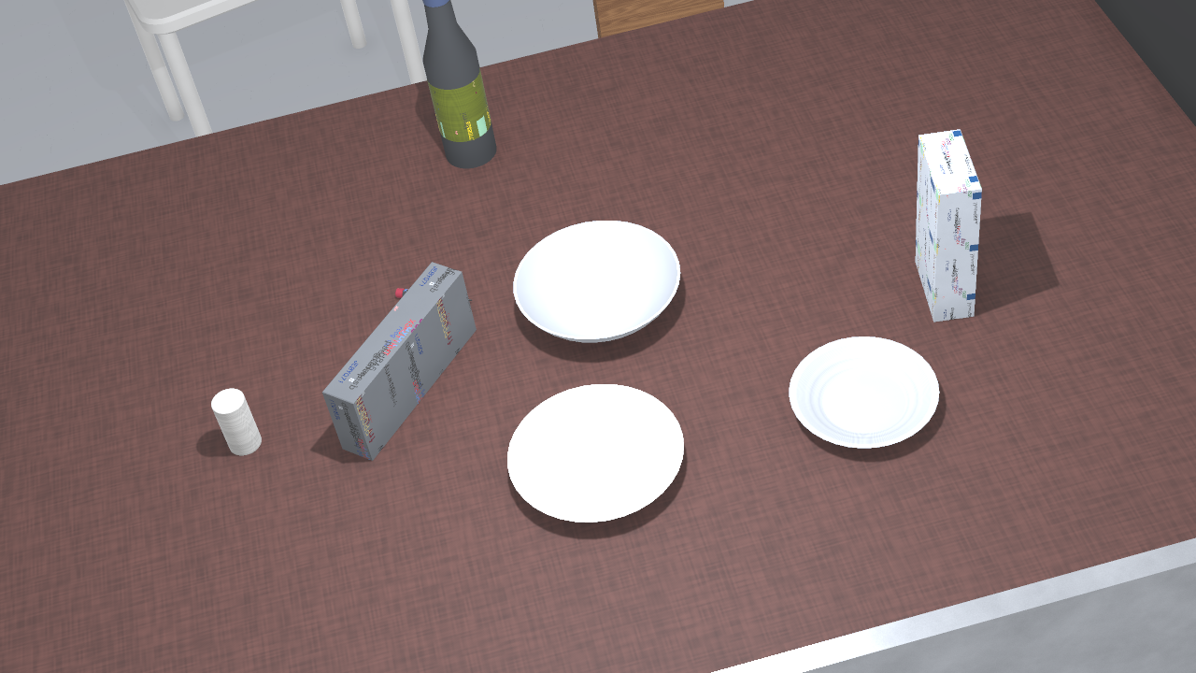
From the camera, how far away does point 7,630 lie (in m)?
1.55

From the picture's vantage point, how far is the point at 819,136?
74.33 inches

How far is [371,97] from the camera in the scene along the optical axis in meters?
2.04

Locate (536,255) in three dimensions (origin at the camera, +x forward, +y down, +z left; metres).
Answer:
(1.760, -0.085, 0.064)

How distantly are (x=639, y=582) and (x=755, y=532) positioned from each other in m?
0.12

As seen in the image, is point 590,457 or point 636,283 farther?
point 636,283

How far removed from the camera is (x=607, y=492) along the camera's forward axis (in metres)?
1.57

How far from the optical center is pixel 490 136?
75.27 inches

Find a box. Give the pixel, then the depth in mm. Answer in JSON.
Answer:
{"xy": [400, 361], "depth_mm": 1627}

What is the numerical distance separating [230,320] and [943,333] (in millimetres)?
750

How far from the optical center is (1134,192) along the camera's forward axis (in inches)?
69.58

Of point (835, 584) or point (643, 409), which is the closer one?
point (835, 584)

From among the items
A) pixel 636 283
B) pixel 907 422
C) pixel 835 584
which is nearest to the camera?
pixel 835 584

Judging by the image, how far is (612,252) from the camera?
177.7 cm

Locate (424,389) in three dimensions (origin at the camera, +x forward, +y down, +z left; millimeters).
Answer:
(1684, 53, 174)

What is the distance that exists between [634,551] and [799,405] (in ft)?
0.72

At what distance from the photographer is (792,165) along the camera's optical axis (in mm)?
1860

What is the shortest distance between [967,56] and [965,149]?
40.4 cm
